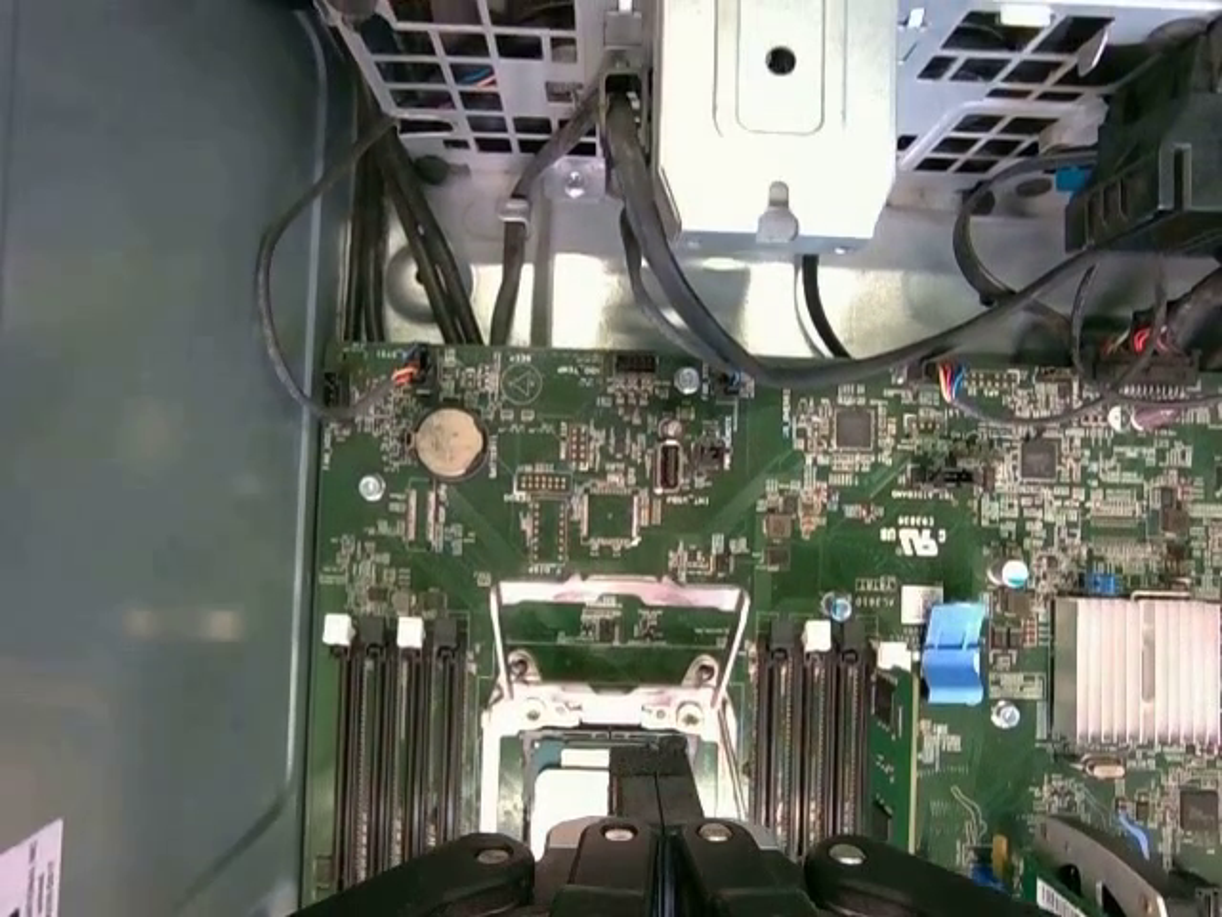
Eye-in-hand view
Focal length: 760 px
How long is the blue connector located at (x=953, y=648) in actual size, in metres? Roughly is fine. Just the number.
0.03
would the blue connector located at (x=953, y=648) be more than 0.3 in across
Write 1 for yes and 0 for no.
1
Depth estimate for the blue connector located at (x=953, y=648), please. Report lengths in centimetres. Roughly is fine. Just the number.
23
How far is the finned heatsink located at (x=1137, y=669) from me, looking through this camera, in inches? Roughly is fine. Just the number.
9
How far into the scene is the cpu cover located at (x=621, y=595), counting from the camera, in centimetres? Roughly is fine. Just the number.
23
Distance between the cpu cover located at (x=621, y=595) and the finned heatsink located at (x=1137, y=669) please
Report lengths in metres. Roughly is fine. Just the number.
0.15
